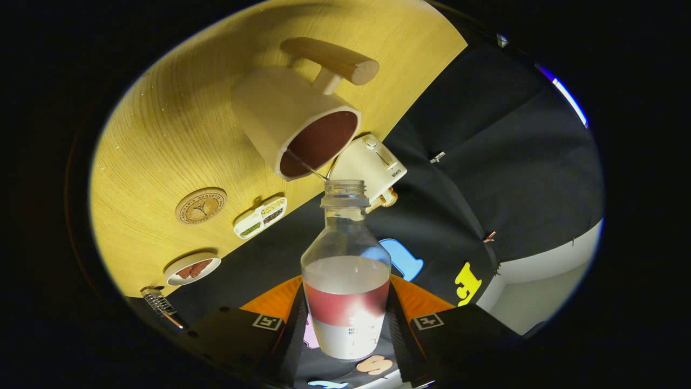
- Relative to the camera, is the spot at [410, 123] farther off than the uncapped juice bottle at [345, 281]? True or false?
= True
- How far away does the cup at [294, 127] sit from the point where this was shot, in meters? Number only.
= 0.09
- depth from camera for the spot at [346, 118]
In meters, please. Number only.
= 0.13
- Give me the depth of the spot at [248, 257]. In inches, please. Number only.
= 22
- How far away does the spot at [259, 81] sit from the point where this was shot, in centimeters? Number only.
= 10
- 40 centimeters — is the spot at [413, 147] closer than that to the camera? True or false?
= False
